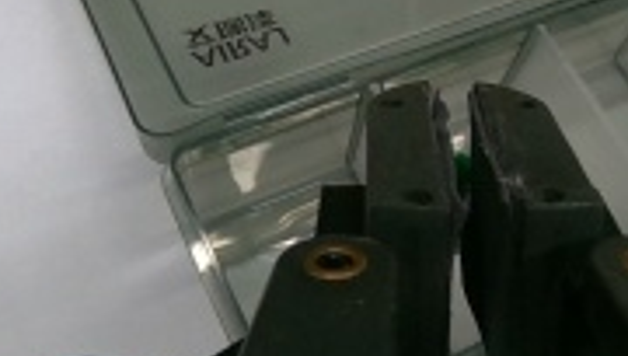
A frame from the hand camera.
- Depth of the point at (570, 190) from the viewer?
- It's about 8.1 centimetres away.
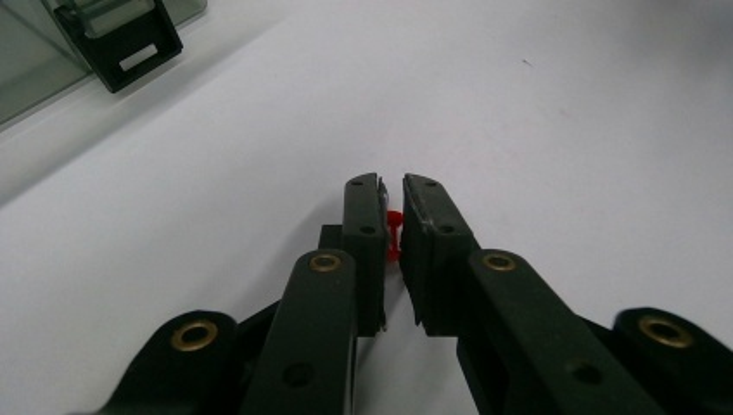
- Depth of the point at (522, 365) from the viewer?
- It's about 5.1 centimetres away.
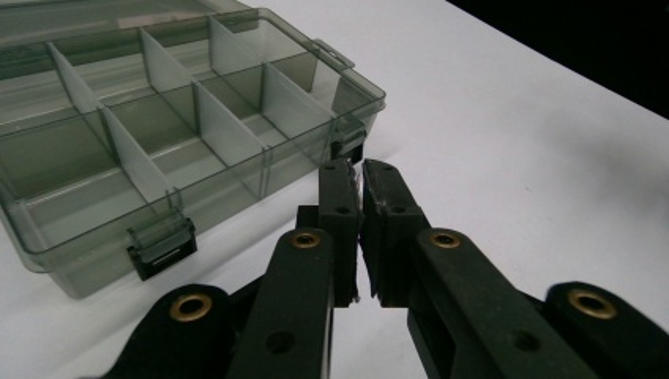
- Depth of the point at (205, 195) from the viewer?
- It's about 15.3 centimetres away.
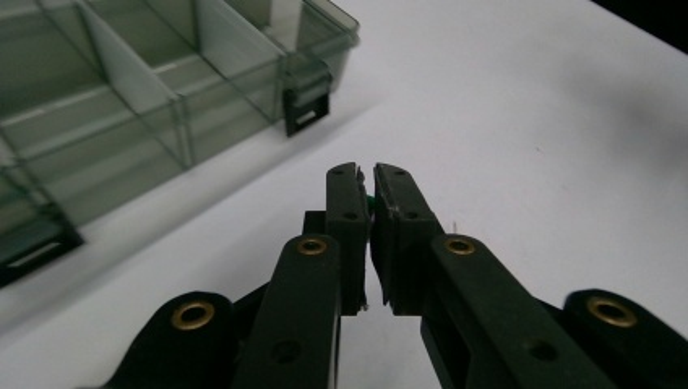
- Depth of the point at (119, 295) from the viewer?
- It's about 11.8 centimetres away.
